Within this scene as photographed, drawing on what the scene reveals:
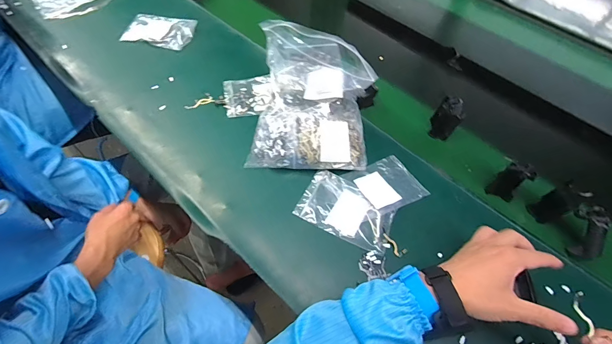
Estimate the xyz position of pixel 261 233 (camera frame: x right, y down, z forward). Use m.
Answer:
(-0.069, 0.095, 0.493)

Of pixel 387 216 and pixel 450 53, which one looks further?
pixel 450 53

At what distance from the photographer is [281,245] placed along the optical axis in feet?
1.591

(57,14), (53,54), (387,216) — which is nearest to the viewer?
(387,216)

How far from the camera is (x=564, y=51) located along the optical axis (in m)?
0.802

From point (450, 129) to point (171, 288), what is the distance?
65.6cm

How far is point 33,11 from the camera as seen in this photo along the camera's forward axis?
764mm

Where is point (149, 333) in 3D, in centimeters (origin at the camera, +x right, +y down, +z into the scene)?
(-29.3, 30.2, 59.9)

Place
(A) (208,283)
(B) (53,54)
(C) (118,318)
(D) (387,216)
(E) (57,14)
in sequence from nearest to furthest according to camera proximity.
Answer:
(D) (387,216) < (C) (118,318) < (B) (53,54) < (E) (57,14) < (A) (208,283)

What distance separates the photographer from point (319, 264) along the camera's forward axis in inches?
18.67

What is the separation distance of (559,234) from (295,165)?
448 mm

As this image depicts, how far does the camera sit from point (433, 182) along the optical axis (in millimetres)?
543

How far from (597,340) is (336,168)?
37.5 cm

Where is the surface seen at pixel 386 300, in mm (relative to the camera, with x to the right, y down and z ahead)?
(91, 144, 359)

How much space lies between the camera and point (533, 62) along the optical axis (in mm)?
833

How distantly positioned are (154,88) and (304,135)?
1.120ft

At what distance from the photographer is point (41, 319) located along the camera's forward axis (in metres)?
0.455

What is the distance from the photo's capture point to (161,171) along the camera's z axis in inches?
21.02

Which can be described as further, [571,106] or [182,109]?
[571,106]

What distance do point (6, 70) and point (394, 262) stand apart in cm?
99.7

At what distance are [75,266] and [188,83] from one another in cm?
38.1

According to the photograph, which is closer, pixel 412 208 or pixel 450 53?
pixel 412 208

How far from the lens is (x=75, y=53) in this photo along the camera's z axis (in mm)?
686
